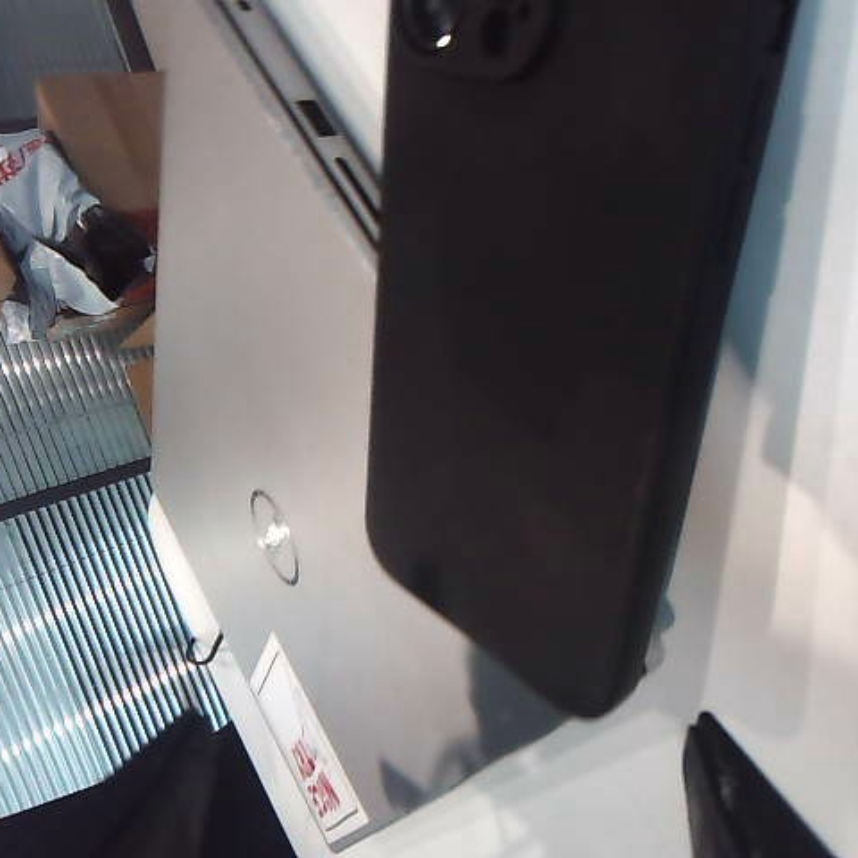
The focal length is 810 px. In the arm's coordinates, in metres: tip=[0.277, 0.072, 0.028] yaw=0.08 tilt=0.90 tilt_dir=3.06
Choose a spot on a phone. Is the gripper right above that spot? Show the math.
Phone: at (565, 340)
Where the gripper would land: (836, 531)
Gap right in the image ≈ -0.044 m
Gap up in the image ≈ 0.027 m
Image right, in the arm's axes = (cos(yaw), sin(yaw)) = (cos(0.08), sin(0.08)) = (0.997, 0.080)
Image up, in the arm's axes = (-sin(yaw), cos(yaw)) = (-0.080, 0.997)
Move = gap right · image right + gap up · image up = -0.044 · (0.997, 0.080) + 0.027 · (-0.080, 0.997) = (-0.046, 0.023) m
New position = tip + move = (0.277, 0.072) + (-0.046, 0.023) = (0.231, 0.095) m
Distance to move = √((-0.046)² + 0.023²) = 0.051 m
Lined up (within 0.02 m)? 0.051 ≥ 0.02, so no
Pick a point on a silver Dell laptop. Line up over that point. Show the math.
Silver Dell laptop: at (258, 449)
Where the gripper would land: (836, 531)
Gap right in the image ≈ -0.216 m
Gap up in the image ≈ -0.061 m, after correcting for the viewing angle (in raw pixels, the point is above the landing spot)
Image right, in the arm's axes = (cos(yaw), sin(yaw)) = (cos(0.08), sin(0.08)) = (0.997, 0.080)
Image up, in the arm's axes = (-sin(yaw), cos(yaw)) = (-0.080, 0.997)
Move = gap right · image right + gap up · image up = -0.216 · (0.997, 0.080) + (-0.061) · (-0.080, 0.997) = (-0.210, -0.078) m
New position = tip + move = (0.277, 0.072) + (-0.210, -0.078) = (0.067, -0.006) m
Distance to move = √((-0.210)² + (-0.078)²) = 0.224 m
Already lined up (within 0.02 m)? 0.224 ≥ 0.02, so no
